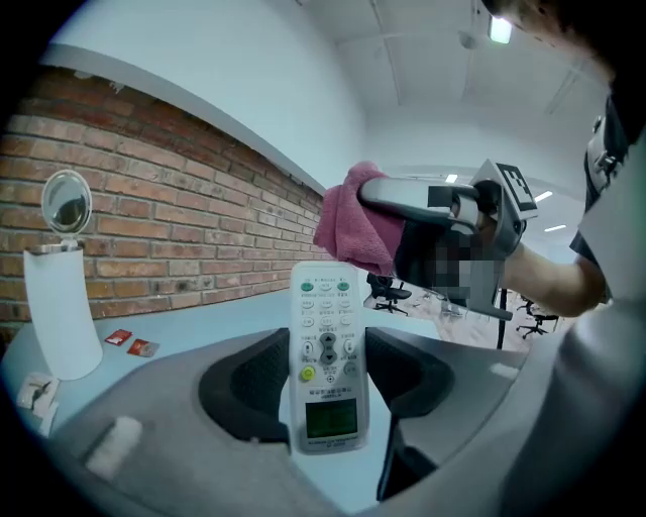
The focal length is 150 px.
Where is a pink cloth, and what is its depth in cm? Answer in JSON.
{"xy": [359, 235], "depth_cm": 11.2}
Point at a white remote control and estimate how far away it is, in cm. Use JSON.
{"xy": [328, 376], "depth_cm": 7.4}
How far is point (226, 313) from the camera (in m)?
0.464
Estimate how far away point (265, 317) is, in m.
0.500
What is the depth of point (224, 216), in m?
0.526
